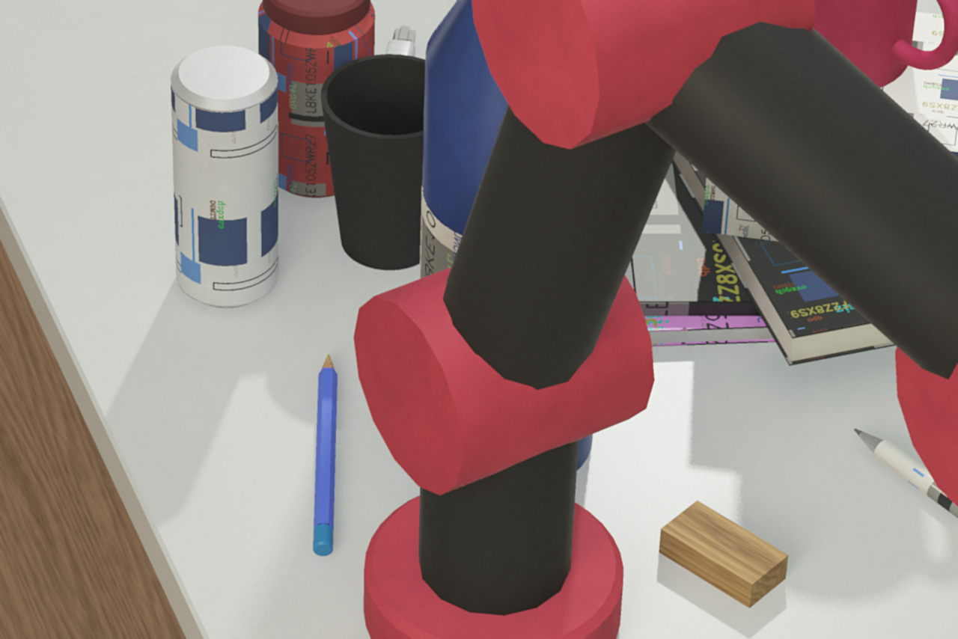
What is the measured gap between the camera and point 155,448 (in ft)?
6.20

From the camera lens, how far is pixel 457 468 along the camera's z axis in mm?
1660

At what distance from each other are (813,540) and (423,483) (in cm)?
24.4

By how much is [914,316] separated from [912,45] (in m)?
0.51

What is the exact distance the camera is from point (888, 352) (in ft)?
6.43

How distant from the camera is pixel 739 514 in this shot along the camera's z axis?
73.39 inches

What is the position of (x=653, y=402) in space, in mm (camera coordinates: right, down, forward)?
(88, 42, 1926)

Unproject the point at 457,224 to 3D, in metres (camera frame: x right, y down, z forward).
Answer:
(-0.010, -0.044, 1.774)

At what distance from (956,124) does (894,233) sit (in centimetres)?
46.2

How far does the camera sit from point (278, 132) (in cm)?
201.7

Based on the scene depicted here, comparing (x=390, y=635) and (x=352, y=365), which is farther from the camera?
(x=352, y=365)

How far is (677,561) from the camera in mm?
1835

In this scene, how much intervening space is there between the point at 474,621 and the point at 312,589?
10.0cm

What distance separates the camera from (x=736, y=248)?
1.97 m

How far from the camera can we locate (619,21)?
4.700 ft

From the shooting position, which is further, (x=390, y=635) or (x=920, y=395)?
(x=390, y=635)

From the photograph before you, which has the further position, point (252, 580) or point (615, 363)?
point (252, 580)
